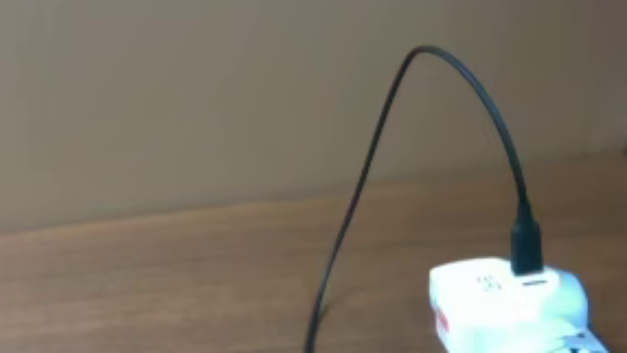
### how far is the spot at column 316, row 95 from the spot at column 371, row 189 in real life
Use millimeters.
Roughly 94 mm

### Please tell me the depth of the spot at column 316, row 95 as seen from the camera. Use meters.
Roughly 0.603 m

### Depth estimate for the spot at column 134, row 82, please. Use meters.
Roughly 0.582 m

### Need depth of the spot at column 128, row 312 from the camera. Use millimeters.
Roughly 479 mm

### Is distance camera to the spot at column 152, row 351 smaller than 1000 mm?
Yep

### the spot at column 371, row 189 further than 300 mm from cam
Yep

